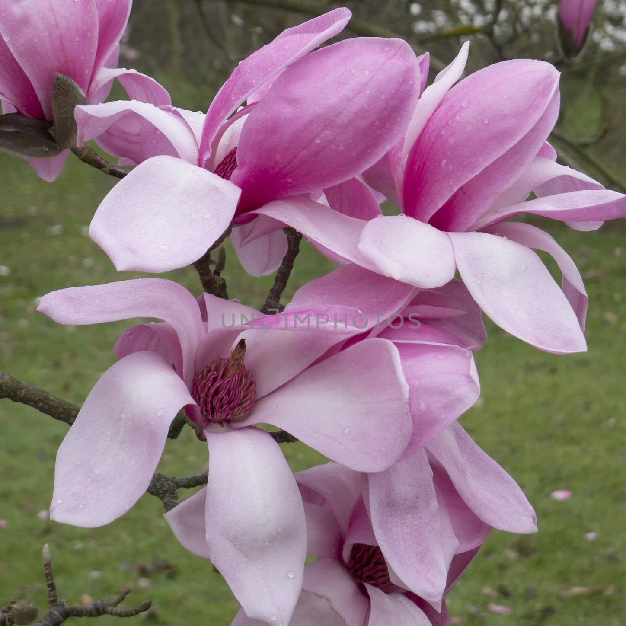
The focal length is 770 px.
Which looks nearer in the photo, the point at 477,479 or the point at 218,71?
the point at 477,479

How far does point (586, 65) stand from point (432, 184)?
179 centimetres

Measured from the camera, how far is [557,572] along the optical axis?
2965 millimetres

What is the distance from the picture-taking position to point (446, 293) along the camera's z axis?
47cm

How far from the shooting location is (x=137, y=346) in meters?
0.47

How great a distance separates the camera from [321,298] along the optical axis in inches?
16.4

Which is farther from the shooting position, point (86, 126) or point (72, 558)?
point (72, 558)

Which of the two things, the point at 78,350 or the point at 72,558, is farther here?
the point at 78,350

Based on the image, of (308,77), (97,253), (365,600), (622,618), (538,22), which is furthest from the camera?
(97,253)

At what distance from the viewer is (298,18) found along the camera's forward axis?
5415mm

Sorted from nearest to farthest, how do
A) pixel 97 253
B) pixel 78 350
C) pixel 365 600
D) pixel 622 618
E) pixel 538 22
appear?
pixel 365 600 < pixel 622 618 < pixel 538 22 < pixel 78 350 < pixel 97 253

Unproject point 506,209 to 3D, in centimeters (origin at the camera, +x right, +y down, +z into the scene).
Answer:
(12, -6, 46)

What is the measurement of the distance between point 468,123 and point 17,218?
7735 millimetres

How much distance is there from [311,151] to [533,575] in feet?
9.48

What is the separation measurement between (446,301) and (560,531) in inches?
117

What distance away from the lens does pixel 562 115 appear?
3525 millimetres

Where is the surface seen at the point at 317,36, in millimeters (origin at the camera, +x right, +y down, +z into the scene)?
(2, -149, 417)

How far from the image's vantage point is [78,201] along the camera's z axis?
27.5 feet

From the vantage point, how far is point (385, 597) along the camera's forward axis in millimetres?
493

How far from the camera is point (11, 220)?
7410 millimetres

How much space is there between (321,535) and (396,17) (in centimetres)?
654

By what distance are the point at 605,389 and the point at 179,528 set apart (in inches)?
166

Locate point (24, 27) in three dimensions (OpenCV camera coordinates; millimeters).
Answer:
(-183, -181, 493)
